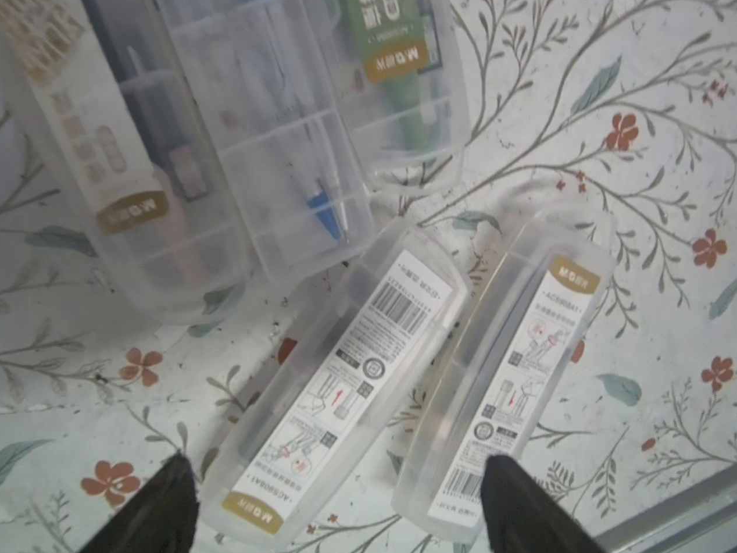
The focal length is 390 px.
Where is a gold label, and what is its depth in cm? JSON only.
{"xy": [580, 279], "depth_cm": 15.3}
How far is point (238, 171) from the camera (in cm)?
12.5
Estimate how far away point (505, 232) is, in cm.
16.3
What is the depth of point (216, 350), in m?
0.146
